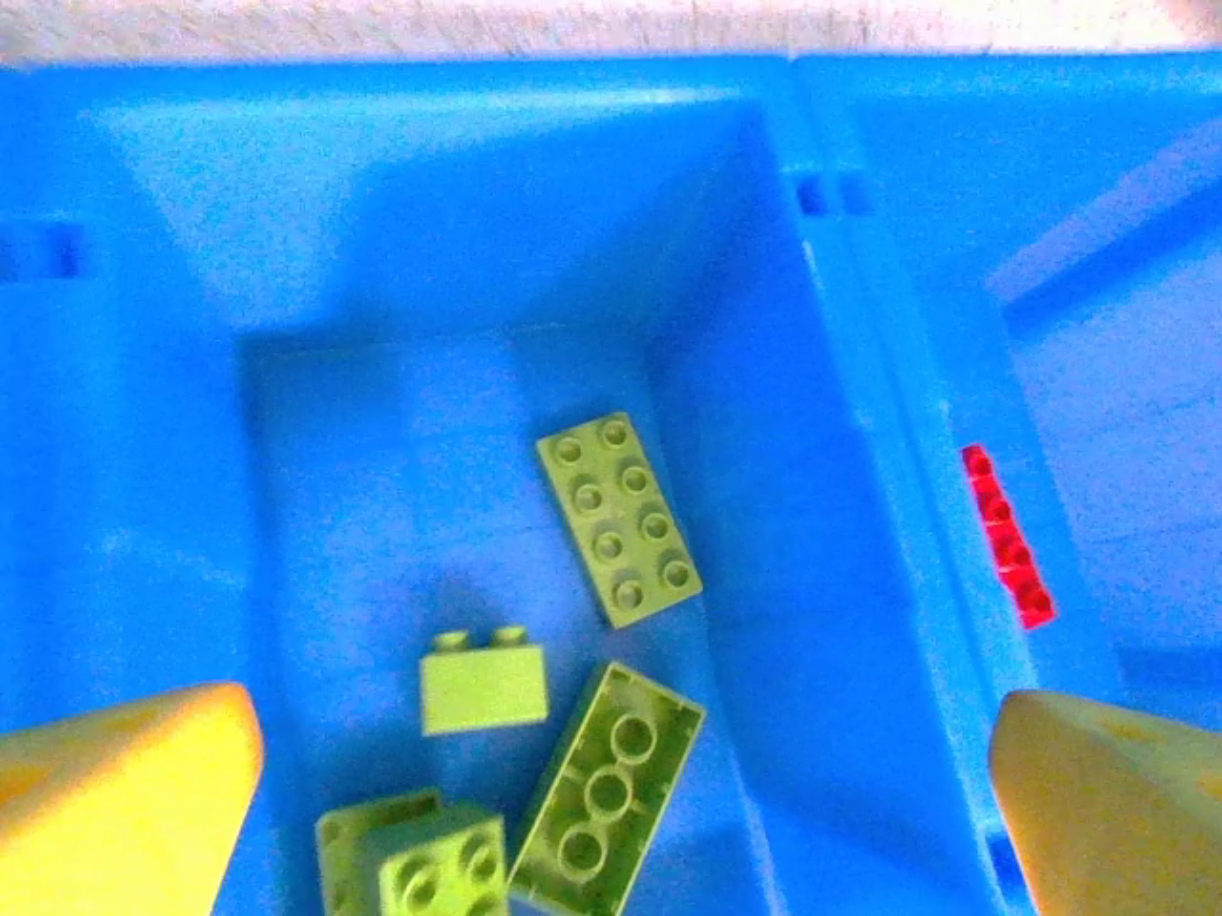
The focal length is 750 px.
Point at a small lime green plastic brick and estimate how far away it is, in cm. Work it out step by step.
Position in the image: (617, 518)
Opposite edges: (577, 425), (658, 611)
Span in pixels = √((658 − 577)² + (611 − 425)²) = 203 px
Physical span ≈ 6.3 cm
Distance from the camera = focal length × physical span / span in pixels = 750 × 6.3 / 203 = 23.3 cm
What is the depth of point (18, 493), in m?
0.12
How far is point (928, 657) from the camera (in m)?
0.14
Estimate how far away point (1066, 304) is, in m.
0.26
